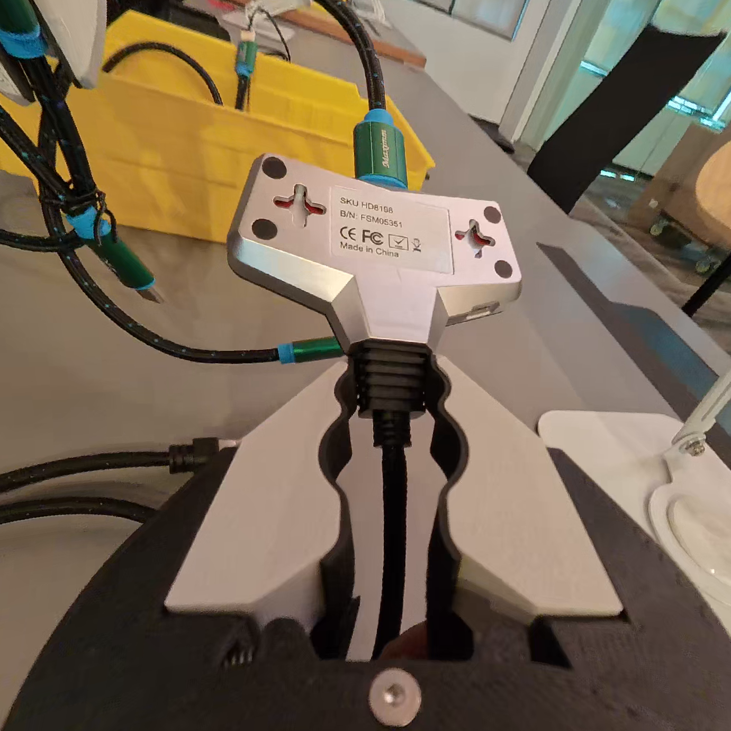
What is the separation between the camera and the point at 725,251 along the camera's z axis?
315.2 cm

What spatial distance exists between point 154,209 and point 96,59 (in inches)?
8.96

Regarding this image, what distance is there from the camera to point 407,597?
18.7cm

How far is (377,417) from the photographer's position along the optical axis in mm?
129

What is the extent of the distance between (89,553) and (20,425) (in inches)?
3.05

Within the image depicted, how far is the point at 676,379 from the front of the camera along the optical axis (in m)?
0.41

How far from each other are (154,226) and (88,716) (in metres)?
0.36

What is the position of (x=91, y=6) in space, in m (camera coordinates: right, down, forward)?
(-0.074, -0.097, 0.132)

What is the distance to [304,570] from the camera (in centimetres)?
6.6

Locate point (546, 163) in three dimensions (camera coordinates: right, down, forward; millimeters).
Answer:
(544, -586, 1287)

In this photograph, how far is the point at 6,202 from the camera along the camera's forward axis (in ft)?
1.12

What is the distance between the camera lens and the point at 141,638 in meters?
0.06

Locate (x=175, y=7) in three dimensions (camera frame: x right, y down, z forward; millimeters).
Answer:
(-302, -576, 780)

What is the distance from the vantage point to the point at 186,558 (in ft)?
0.23

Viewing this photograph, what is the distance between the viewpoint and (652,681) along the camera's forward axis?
0.05m

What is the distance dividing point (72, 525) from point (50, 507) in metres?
0.01

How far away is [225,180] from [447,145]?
67.7cm
